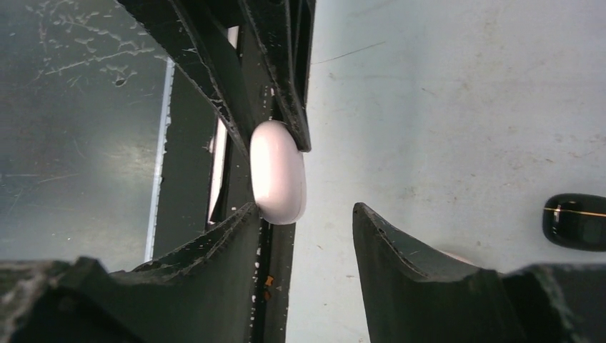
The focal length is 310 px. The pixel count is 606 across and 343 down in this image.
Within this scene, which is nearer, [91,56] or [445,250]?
[445,250]

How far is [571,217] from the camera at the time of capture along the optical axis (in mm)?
239

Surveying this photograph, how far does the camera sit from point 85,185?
0.35 metres

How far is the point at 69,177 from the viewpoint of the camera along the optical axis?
357 mm

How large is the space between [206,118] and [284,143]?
208 mm

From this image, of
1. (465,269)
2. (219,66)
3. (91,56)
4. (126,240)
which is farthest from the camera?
(91,56)

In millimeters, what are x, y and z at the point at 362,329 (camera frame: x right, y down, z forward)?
(53, 146, 284)

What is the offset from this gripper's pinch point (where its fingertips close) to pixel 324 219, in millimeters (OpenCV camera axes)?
(19, 28, 150)

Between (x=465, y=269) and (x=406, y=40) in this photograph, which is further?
(x=406, y=40)

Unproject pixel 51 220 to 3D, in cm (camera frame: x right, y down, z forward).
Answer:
(-30.0, 5.7, 35.8)

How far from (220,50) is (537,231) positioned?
28.8 centimetres

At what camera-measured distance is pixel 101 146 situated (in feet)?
1.15

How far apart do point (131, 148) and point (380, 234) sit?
33.0 cm

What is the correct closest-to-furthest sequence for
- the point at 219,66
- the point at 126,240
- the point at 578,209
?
the point at 219,66 < the point at 578,209 < the point at 126,240

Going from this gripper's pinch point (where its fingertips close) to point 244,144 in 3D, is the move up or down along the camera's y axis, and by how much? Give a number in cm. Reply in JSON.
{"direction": "up", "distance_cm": 3.2}

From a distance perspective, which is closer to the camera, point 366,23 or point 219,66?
point 219,66

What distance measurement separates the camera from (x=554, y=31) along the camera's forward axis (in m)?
0.27

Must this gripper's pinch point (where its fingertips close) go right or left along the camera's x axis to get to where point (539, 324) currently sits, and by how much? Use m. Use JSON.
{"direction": "right", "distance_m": 0.027}

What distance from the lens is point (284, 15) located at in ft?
0.38

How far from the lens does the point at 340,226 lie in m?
0.29

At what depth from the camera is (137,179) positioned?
33.9cm

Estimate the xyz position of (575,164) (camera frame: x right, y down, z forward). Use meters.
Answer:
(0.231, -0.006, 0.260)

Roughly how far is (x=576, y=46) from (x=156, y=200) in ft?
1.41

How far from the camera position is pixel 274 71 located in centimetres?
13.1

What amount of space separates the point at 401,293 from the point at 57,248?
424 mm

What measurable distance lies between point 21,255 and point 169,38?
405 mm

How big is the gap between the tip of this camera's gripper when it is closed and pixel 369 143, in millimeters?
165
